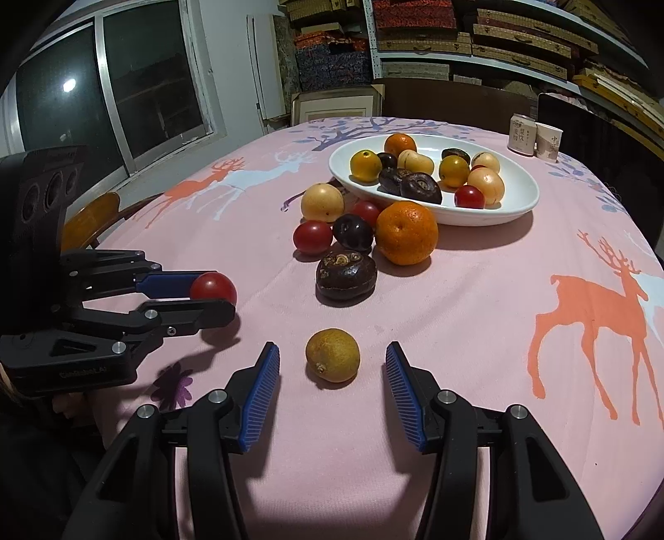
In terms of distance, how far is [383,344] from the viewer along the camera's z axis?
0.14 meters

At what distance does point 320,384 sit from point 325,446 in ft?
0.11

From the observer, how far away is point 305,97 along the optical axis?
1373 mm

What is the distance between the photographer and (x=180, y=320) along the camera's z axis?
11.1 centimetres

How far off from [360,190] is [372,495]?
0.22 meters

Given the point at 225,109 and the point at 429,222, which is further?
the point at 225,109

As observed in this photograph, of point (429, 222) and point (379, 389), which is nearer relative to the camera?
point (379, 389)

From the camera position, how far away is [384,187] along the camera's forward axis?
0.25m

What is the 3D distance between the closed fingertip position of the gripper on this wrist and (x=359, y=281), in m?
0.05

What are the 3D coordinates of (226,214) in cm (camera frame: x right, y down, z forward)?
(-13.2, -8.5, 28.7)

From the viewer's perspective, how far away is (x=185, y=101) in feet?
3.33

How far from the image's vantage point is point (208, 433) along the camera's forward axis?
0.06 metres

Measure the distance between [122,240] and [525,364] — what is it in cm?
47.6

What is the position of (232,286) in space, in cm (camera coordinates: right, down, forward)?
(-6.1, 0.2, 14.5)

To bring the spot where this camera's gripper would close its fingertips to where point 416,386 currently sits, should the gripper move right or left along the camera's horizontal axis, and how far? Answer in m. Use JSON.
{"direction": "right", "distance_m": 0.029}

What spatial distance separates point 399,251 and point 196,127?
157.7 centimetres

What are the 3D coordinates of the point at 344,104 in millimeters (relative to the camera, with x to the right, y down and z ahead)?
(65, -1078, 1265)

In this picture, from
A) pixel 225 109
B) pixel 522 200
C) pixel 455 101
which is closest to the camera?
pixel 522 200

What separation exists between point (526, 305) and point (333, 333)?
0.14m

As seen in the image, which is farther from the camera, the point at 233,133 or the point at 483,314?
the point at 233,133

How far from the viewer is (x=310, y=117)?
1.41m

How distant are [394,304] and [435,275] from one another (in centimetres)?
4.2

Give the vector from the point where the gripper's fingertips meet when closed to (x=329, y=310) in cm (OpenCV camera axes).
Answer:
(-0.4, -1.9, 3.7)

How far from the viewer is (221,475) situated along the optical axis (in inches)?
1.81

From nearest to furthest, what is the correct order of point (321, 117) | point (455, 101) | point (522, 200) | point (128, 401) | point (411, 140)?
point (128, 401) → point (522, 200) → point (411, 140) → point (455, 101) → point (321, 117)

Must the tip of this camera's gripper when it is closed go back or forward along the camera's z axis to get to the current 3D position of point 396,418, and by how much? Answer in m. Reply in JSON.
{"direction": "back", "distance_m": 0.019}

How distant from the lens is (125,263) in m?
0.13
